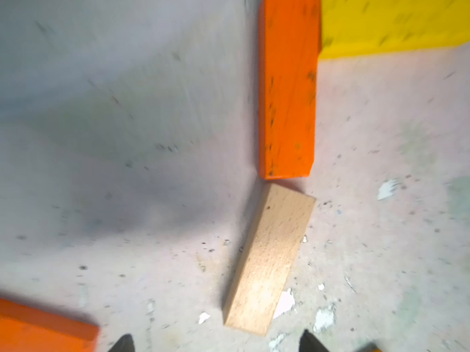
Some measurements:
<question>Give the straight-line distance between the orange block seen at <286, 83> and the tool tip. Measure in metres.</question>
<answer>0.117</answer>
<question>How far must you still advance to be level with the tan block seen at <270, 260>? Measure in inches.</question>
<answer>1.8</answer>
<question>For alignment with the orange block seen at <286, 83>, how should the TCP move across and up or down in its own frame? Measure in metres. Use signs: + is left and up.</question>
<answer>(-0.036, 0.087)</answer>
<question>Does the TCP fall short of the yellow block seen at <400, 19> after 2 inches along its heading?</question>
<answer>Yes</answer>
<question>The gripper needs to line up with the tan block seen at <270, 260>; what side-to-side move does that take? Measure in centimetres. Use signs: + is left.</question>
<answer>-3.1</answer>
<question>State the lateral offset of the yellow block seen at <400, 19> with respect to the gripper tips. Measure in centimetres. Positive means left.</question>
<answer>-9.2</answer>
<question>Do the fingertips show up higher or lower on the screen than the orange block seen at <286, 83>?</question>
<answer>Lower</answer>
